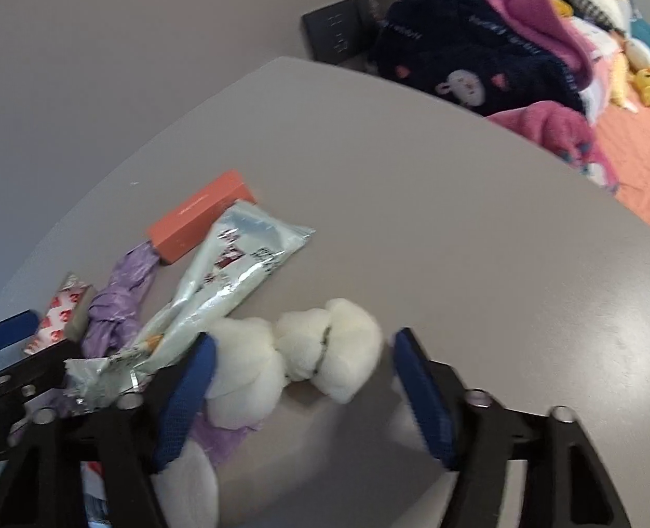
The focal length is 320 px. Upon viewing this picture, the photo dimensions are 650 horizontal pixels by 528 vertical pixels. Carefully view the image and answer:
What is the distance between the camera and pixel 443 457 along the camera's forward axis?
2.58 inches

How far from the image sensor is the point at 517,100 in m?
0.249

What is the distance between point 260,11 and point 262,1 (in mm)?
13

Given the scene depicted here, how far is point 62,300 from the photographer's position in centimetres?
14.8

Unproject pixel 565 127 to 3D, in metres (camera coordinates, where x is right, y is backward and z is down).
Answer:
(0.214, -0.201, -0.116)

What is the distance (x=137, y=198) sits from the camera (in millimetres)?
227

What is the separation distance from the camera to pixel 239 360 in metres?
0.110

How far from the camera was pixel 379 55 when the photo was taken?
340mm

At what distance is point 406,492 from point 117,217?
0.269 m

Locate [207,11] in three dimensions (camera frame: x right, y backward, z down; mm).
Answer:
(-112, -226, -251)

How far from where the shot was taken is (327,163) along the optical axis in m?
0.193

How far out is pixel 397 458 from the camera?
0.342 feet

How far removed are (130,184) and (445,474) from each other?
305 millimetres

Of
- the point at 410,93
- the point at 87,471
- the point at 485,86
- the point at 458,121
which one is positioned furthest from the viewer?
the point at 485,86

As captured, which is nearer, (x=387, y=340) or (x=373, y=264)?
(x=387, y=340)

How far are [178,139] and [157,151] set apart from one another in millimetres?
24

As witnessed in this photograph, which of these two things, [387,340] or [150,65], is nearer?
[387,340]

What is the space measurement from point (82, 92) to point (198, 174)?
0.155 m

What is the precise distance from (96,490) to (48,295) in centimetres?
17.8

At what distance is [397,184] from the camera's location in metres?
0.172

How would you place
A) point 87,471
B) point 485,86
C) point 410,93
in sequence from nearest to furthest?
point 87,471 < point 410,93 < point 485,86

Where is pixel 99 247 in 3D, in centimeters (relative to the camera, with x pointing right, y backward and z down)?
(-17.8, -20.8, -1.2)

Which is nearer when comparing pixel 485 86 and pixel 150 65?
pixel 150 65
